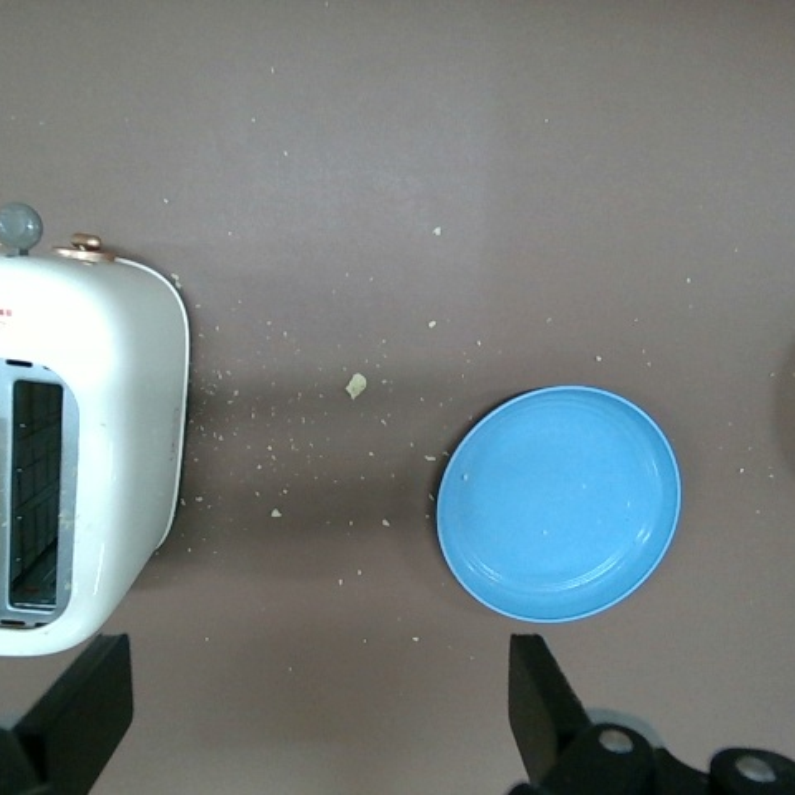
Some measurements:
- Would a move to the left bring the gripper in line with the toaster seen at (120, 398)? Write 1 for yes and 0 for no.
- 1
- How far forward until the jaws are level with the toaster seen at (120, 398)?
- 7.1 inches
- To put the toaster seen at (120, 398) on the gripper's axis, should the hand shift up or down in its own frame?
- up
